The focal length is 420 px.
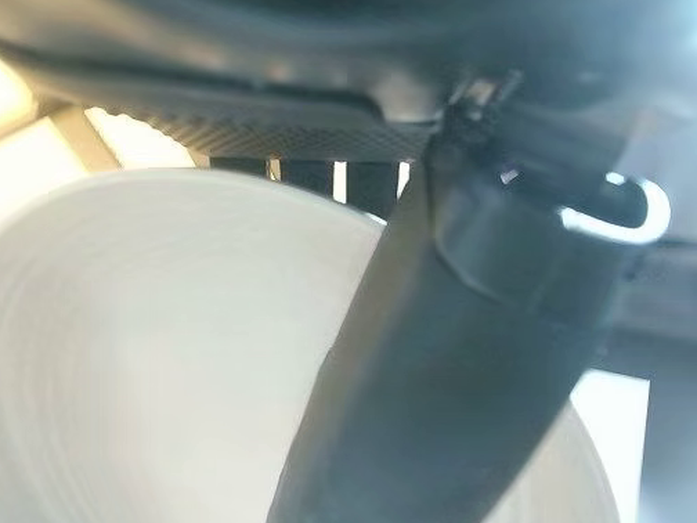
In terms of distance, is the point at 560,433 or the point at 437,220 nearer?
the point at 437,220

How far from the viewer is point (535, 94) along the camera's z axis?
0.050 metres

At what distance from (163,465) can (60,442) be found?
0.117ft

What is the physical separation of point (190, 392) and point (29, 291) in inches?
2.20

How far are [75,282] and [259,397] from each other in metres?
0.063

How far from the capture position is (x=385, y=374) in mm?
58

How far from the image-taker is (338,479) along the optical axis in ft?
0.218

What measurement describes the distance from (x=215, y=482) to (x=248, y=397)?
0.042 meters

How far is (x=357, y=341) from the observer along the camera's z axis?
0.061m

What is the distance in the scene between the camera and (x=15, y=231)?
10.3 centimetres

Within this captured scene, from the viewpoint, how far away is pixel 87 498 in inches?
6.17

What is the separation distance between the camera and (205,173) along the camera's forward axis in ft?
0.277

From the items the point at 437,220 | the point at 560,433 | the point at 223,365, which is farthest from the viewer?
the point at 223,365

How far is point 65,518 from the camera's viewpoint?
15.5cm

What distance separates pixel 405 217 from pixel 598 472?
2.64 inches

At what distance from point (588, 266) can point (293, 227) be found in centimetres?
5.7

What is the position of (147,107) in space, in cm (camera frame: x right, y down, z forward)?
(-2.9, -2.3, 6.5)

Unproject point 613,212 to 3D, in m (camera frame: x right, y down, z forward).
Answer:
(0.031, -0.006, 0.048)

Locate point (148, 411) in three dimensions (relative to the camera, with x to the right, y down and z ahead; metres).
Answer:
(-0.071, 0.053, 0.152)

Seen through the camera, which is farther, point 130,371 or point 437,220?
point 130,371

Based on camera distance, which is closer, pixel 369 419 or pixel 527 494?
pixel 369 419

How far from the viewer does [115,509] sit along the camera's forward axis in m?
0.159

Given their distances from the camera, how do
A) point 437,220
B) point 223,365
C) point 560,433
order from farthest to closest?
point 223,365
point 560,433
point 437,220
